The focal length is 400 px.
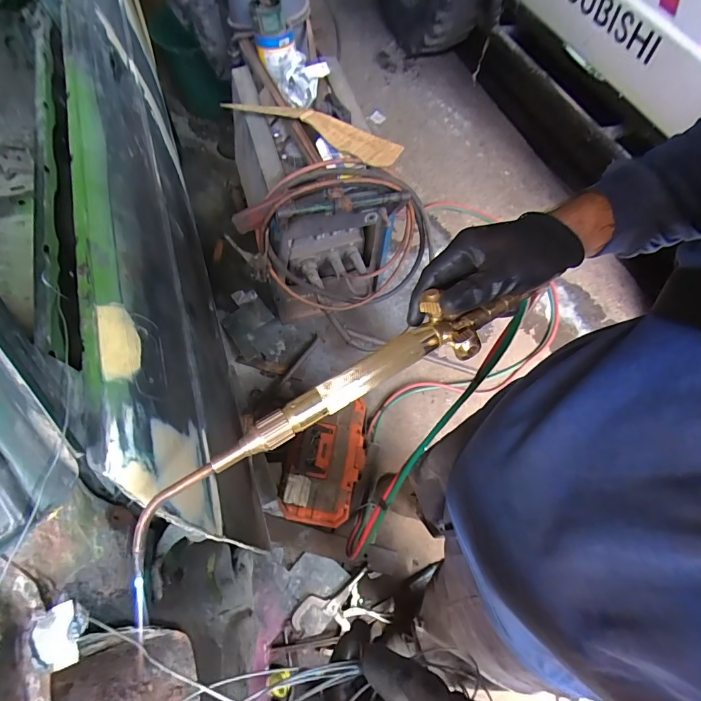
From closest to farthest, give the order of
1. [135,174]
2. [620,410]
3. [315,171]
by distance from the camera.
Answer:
[620,410] → [135,174] → [315,171]

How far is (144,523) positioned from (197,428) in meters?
0.154

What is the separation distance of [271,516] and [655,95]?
1868 millimetres

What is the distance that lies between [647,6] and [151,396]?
1918mm

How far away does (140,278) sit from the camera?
1.469ft

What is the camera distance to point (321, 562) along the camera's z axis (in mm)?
1237

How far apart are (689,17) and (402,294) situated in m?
1.220

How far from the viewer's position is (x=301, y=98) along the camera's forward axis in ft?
3.354

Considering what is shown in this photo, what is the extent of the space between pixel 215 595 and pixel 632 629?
19.16 inches

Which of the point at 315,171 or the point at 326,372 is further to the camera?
the point at 326,372

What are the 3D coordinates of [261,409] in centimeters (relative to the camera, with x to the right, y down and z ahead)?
(-30.2, 19.7, 135.0)

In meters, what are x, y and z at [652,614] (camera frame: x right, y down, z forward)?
(0.164, 0.143, 0.217)

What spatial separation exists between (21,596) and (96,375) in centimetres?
16.6

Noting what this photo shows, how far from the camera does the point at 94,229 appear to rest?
0.432 metres

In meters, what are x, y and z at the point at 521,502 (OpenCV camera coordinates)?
(0.137, 0.120, 0.317)

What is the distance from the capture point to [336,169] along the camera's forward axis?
959 millimetres

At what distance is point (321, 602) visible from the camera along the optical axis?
1.203 metres

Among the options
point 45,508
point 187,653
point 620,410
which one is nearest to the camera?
point 620,410

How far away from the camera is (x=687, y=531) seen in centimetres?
19.6

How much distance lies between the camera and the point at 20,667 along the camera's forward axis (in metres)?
0.275

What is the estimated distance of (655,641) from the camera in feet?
0.708

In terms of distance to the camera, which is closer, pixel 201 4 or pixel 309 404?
pixel 309 404

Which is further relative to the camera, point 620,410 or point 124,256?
point 124,256
